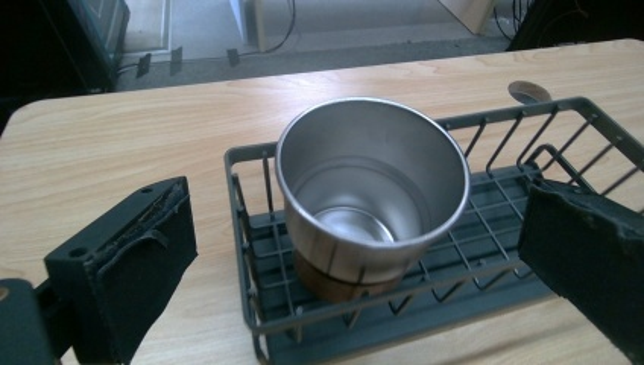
In camera coordinates, the spot at pixel (404, 28) has a depth of 1.759 metres.
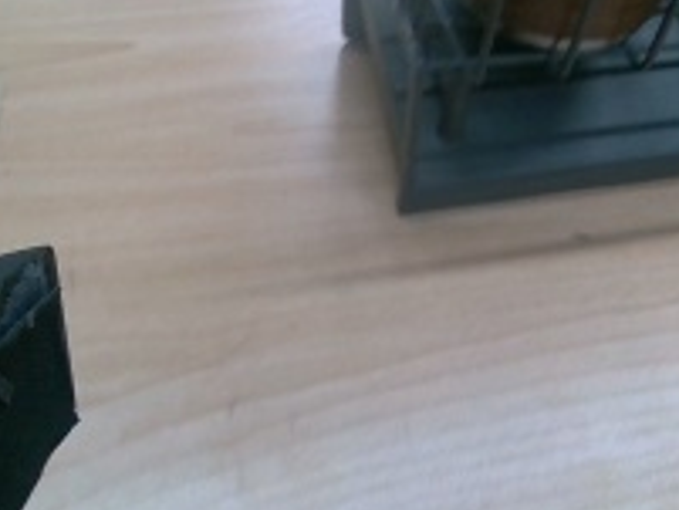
In camera coordinates, the spot at pixel (488, 278) has a depth of 0.231 metres.
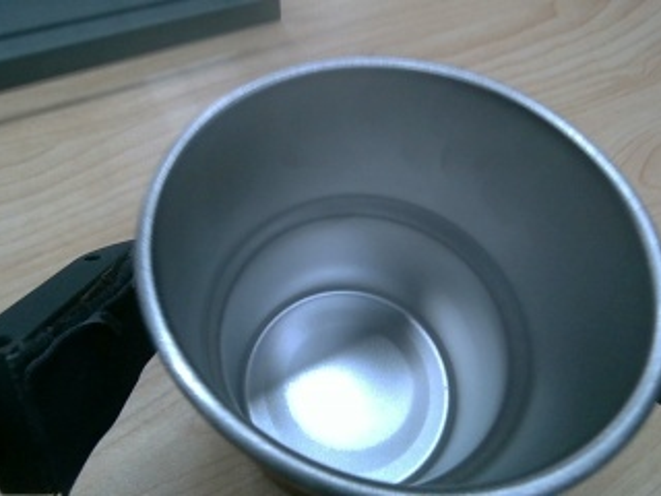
In camera coordinates, the spot at pixel (281, 370) has a depth of 0.113 metres.
